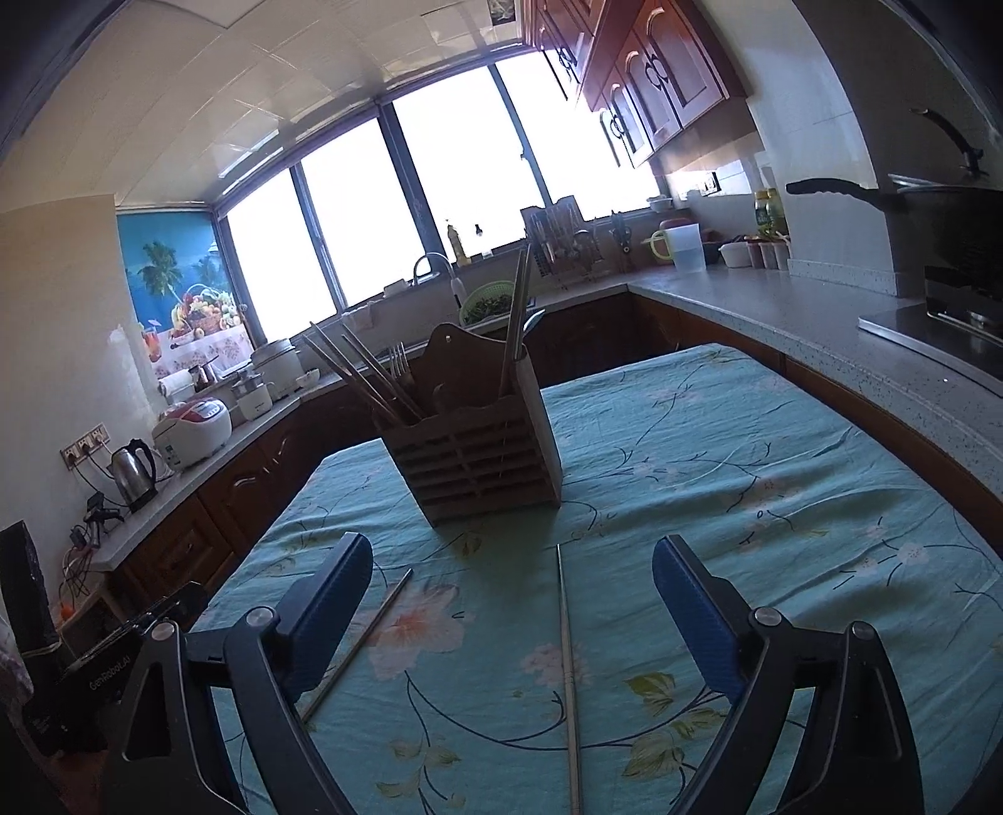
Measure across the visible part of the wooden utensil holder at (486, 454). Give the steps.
Physical size ≈ 16.2 cm
Edge pixels: (450, 325), (481, 513)
Size in pixels = √((481 - 450)² + (513 - 325)²) = 191 px
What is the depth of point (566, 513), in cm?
29.5
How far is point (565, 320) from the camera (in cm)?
116.7
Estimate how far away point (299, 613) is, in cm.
6.9
